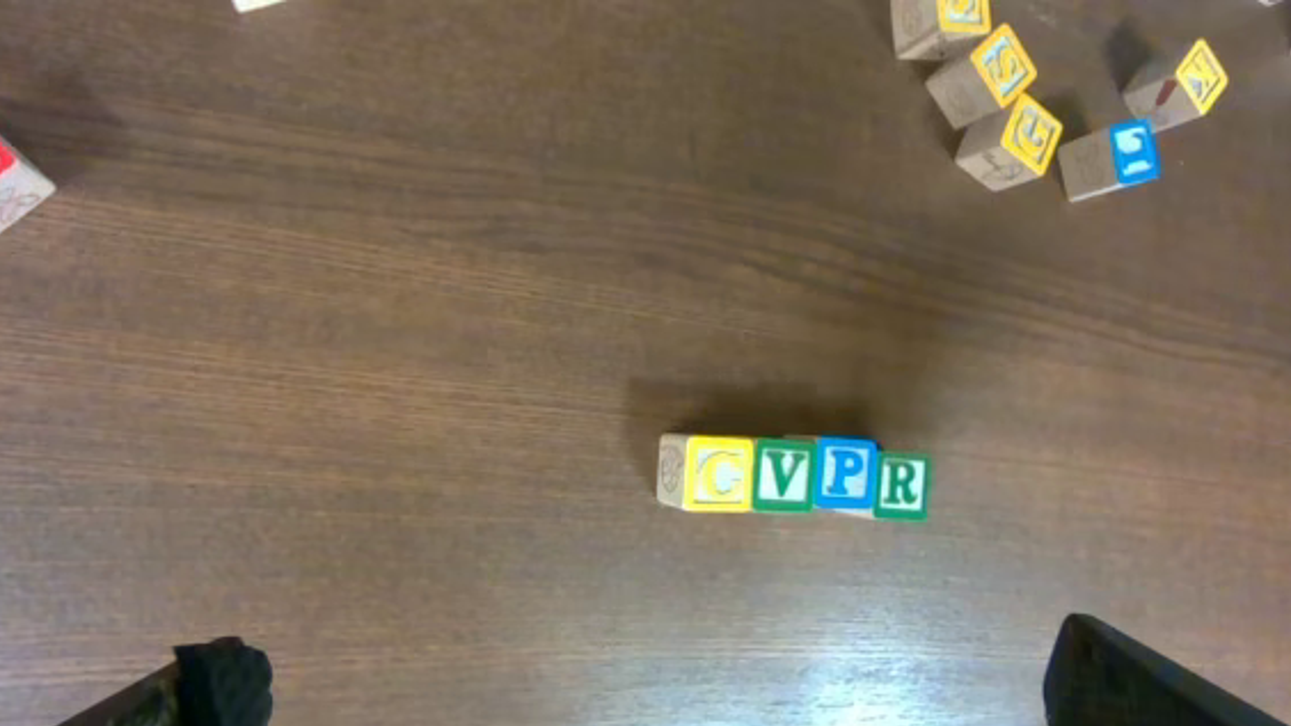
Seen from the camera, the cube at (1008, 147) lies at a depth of 35.2 centimetres.
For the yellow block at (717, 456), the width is 2.7 centimetres.
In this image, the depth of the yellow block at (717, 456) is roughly 30.2 centimetres.
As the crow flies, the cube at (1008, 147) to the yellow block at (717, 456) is 21.1 centimetres.
